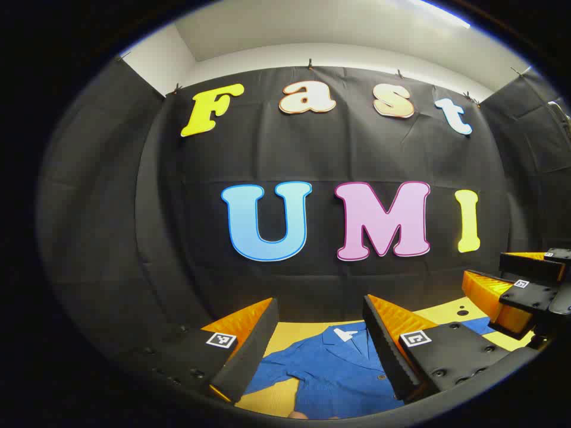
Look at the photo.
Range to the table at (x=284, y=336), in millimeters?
567 millimeters

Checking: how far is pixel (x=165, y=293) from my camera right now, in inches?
27.1 inches

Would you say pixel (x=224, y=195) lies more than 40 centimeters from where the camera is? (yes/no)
Yes

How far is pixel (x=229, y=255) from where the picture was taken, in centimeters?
70.3 centimeters

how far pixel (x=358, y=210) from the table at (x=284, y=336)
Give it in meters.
0.600 meters

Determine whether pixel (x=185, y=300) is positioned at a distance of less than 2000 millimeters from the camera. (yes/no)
Yes

